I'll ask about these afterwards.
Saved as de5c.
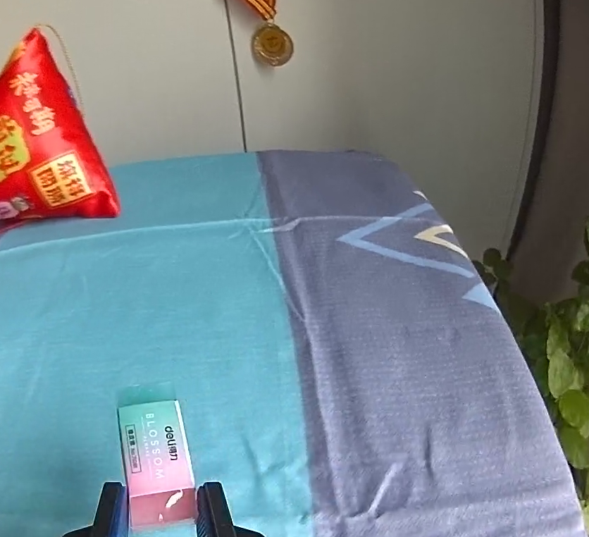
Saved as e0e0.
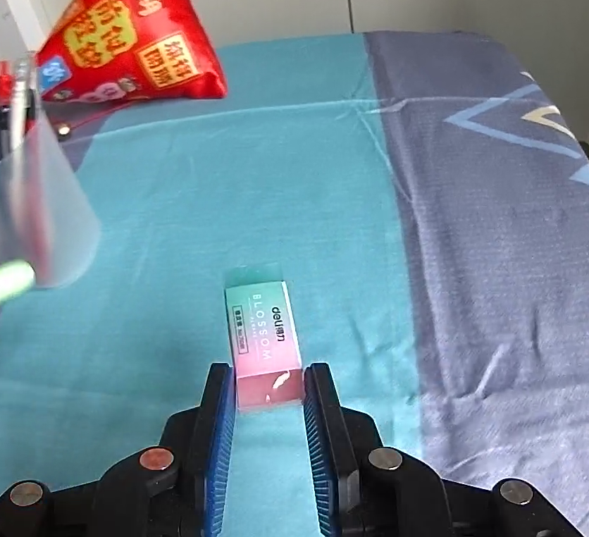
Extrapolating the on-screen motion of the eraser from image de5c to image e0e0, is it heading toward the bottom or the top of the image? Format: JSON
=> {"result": "the top"}
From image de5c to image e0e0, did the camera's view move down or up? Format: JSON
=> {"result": "down"}
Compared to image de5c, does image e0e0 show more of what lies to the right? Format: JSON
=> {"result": "no"}
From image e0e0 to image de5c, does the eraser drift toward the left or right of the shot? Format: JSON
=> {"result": "left"}
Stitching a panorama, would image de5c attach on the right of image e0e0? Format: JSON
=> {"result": "yes"}
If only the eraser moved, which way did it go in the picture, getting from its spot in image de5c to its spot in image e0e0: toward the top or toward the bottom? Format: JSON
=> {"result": "toward the top"}
